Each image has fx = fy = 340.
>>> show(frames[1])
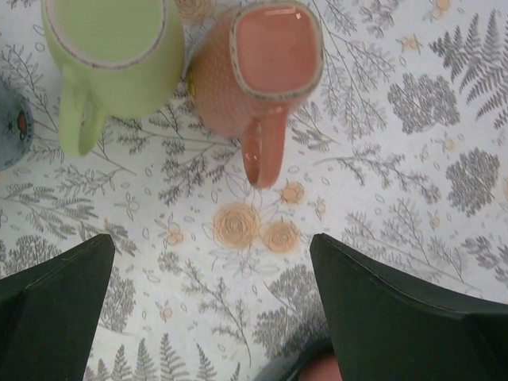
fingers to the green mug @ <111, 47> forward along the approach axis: 0.074 m
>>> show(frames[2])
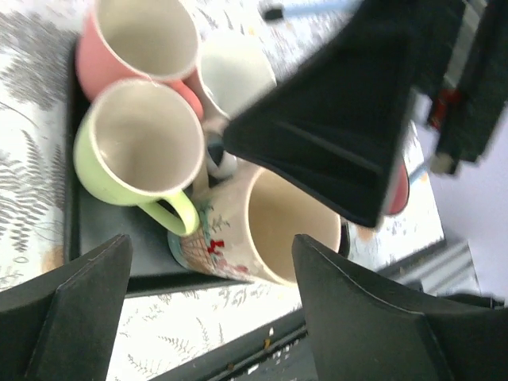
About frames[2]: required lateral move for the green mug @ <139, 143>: left
